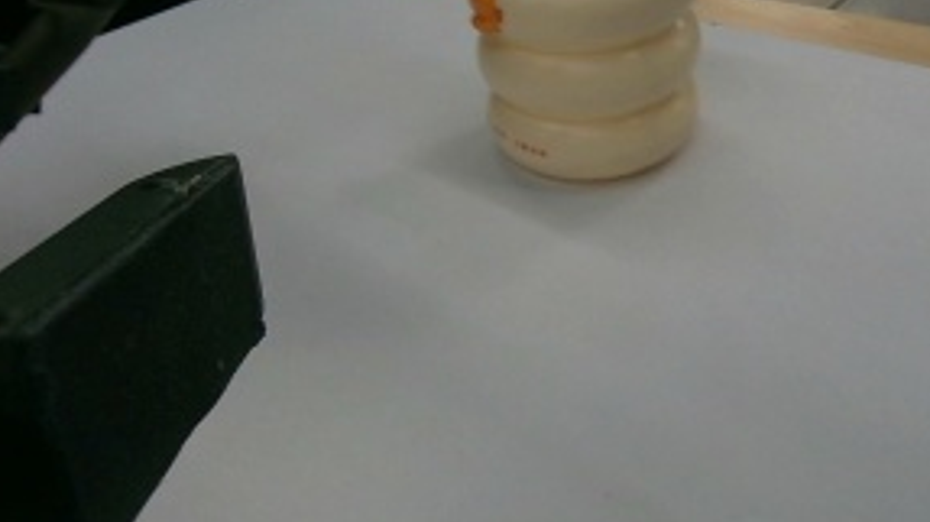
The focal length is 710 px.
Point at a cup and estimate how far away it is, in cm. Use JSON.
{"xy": [588, 43], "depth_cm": 28.2}
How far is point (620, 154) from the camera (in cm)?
31.5
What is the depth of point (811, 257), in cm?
27.4
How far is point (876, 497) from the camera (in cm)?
19.5
